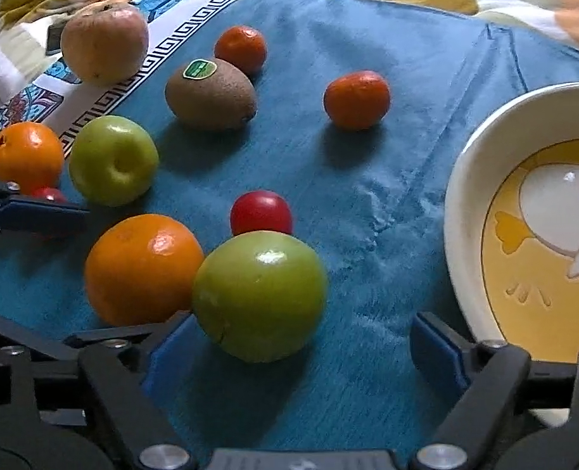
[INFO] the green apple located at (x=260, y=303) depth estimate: 177 millimetres
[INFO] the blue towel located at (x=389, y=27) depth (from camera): 328 millimetres
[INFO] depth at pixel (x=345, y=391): 189 millimetres
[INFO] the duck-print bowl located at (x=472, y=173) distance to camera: 203 millimetres
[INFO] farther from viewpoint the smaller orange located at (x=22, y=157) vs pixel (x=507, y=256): the smaller orange located at (x=22, y=157)
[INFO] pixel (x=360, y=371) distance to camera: 193 millimetres
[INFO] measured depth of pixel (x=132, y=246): 203 millimetres
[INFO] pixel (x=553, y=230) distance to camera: 205 millimetres
